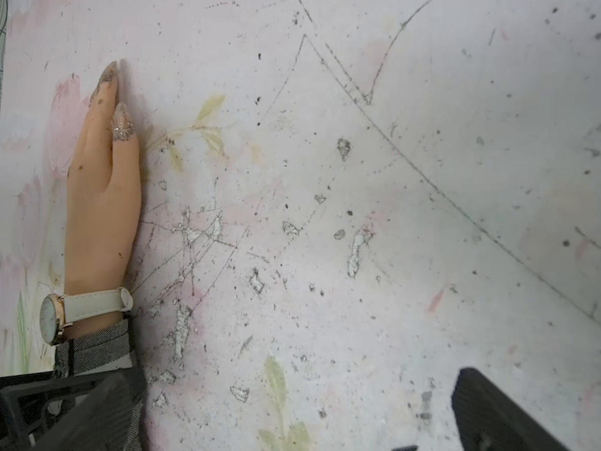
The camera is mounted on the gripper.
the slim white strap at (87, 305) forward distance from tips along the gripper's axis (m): 0.124
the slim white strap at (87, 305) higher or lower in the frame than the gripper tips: higher
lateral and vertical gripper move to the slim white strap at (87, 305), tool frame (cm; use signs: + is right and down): (-14.3, 8.7)
